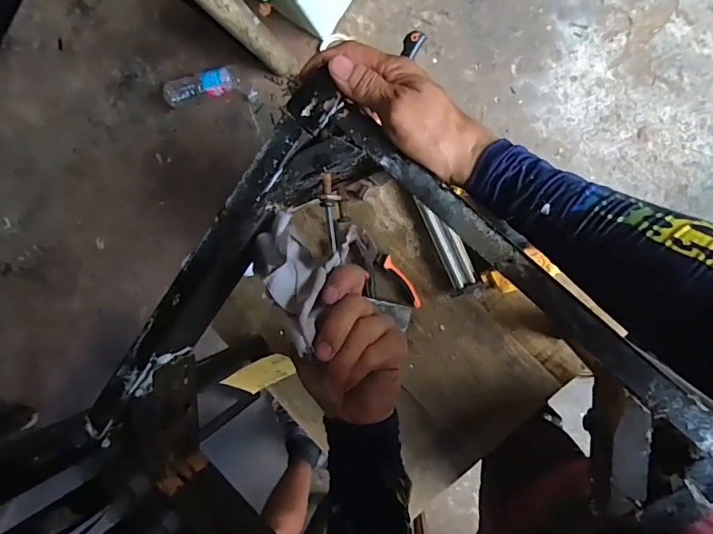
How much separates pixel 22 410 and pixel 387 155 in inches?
65.37

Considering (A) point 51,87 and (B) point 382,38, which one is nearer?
(B) point 382,38

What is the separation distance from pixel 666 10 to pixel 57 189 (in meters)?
1.886

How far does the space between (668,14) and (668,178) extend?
0.425 metres

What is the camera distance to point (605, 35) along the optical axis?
1.184 m

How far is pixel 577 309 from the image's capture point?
0.313 meters

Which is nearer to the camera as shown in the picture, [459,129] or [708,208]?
[459,129]

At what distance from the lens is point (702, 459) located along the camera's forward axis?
0.986 feet

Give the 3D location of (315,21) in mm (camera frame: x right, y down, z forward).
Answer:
(-107, -650, 1188)

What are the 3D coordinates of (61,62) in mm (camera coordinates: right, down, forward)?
(-947, -657, 1461)

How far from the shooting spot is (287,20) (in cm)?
124.4

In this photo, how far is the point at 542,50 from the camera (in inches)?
47.54

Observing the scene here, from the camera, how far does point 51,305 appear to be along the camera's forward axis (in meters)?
1.521

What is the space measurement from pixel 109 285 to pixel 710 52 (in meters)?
1.834

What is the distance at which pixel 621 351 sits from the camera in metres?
0.306

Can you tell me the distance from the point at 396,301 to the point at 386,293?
0.022 m

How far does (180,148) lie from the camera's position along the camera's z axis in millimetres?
1431

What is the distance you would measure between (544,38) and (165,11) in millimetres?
1117

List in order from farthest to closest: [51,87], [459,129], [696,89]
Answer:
[51,87], [696,89], [459,129]

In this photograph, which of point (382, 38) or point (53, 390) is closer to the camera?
point (382, 38)

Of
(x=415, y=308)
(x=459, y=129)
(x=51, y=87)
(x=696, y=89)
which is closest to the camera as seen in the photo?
(x=459, y=129)

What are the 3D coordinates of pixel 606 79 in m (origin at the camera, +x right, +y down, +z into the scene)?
(0.667, -0.499, 1.192)

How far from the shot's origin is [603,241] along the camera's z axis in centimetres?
28.4
